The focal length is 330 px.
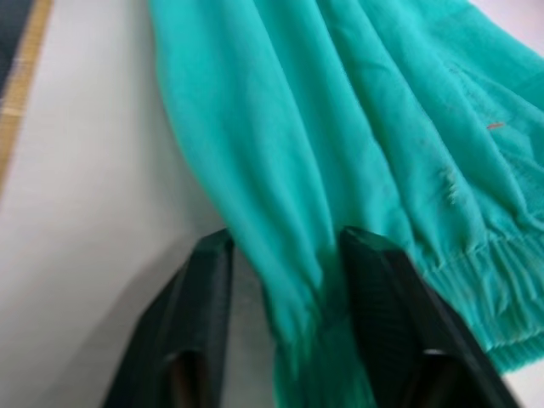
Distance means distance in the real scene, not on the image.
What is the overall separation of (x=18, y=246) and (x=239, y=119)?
70 millimetres

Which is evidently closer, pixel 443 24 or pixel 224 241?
pixel 224 241

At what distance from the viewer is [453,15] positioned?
0.513 feet

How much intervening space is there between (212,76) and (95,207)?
54 mm

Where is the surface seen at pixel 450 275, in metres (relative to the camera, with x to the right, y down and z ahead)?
(0.051, 0.021, 0.095)

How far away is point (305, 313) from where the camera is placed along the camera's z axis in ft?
0.274

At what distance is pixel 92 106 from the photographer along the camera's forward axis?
0.110 metres

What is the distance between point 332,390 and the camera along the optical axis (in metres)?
0.079

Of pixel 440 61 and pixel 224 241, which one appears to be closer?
pixel 224 241

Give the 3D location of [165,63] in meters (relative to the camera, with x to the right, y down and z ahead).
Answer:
(-0.034, -0.044, 0.107)

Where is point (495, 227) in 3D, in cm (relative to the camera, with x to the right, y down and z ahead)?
(7.0, 0.8, 10.3)

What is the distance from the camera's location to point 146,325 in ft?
0.217

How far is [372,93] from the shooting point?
0.371ft

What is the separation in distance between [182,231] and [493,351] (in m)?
0.093

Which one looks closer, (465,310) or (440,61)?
(465,310)

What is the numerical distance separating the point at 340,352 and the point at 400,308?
0.025 metres

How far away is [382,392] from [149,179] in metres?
0.086

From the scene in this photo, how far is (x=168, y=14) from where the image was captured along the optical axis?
0.113 m

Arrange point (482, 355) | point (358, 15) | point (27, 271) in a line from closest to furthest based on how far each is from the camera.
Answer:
point (482, 355), point (27, 271), point (358, 15)

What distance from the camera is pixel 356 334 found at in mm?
81

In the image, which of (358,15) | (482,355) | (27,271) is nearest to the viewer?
(482,355)

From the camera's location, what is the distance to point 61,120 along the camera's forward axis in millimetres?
105

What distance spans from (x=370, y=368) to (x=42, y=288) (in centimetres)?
8.4
